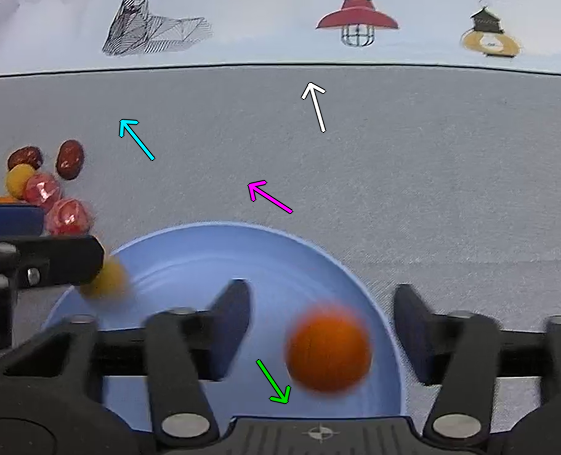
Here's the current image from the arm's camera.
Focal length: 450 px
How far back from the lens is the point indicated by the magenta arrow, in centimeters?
32.8
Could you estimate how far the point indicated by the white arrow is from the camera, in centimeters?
38.9
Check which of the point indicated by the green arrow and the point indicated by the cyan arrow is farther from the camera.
point indicated by the cyan arrow
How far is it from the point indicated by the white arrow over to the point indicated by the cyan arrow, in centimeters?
16.9
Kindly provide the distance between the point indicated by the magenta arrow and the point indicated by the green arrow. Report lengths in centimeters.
15.7
